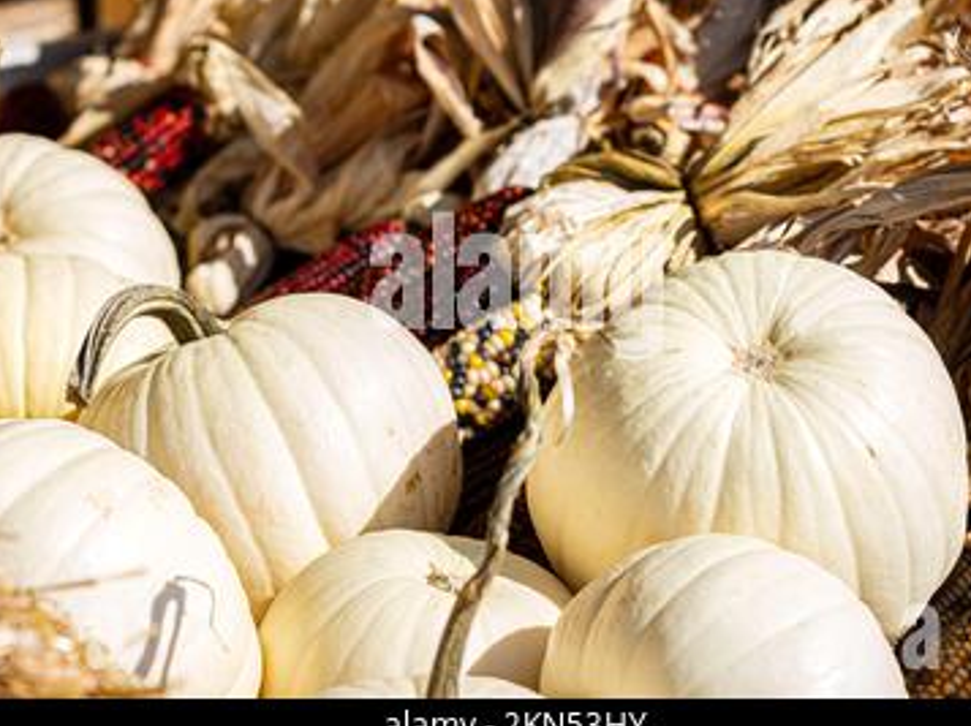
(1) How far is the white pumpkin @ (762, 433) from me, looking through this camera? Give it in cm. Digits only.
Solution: 78.2
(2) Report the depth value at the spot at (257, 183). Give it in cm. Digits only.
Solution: 123.4
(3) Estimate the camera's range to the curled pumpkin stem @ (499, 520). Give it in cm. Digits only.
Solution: 66.3
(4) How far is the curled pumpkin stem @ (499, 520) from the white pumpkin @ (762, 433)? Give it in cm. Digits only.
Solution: 15.5
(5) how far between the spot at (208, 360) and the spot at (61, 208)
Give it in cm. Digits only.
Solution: 22.0
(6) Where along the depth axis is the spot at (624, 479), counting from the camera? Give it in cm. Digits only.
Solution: 79.1
